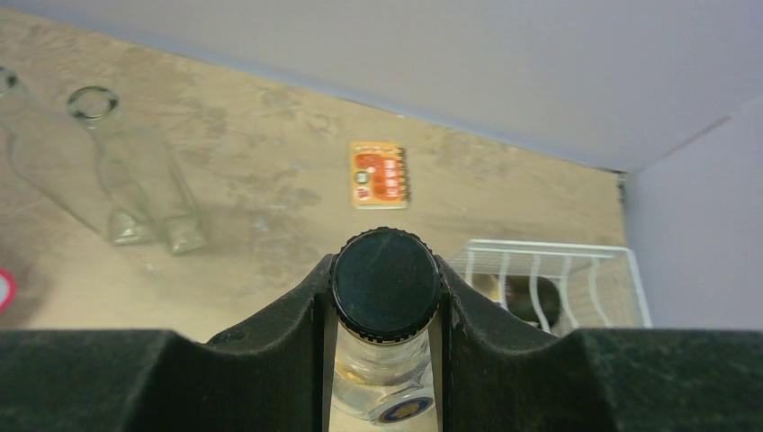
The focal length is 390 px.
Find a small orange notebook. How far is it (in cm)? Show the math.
Position in the image: (380, 189)
Edge pixels: (350, 175), (407, 175)
Span in pixels = 407 - 350 = 57 px
Real span: about 8.5 cm
Distance = focal length * real span / span in pixels = 390 * 8.5 / 57 = 58.2 cm
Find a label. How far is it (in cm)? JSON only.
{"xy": [408, 409], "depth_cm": 17.9}
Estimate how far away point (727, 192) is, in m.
0.536
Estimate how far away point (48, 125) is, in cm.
29.1
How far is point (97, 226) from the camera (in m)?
0.424
